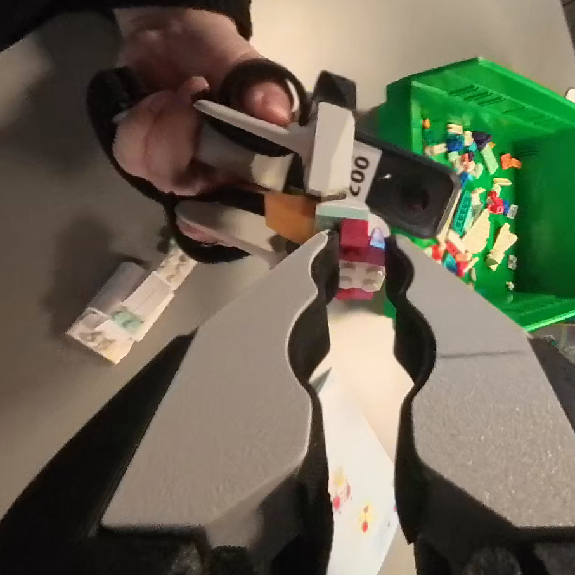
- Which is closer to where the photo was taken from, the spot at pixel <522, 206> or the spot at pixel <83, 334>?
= spot at pixel <83, 334>
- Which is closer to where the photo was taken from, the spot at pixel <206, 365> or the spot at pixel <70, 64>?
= spot at pixel <206, 365>
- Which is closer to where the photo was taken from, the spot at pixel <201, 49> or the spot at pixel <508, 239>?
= spot at pixel <201, 49>
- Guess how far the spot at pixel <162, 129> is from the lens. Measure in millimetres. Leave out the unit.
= 235
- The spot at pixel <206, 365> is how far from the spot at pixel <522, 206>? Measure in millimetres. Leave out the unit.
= 595
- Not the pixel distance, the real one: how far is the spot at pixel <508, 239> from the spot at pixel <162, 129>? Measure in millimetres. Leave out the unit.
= 464
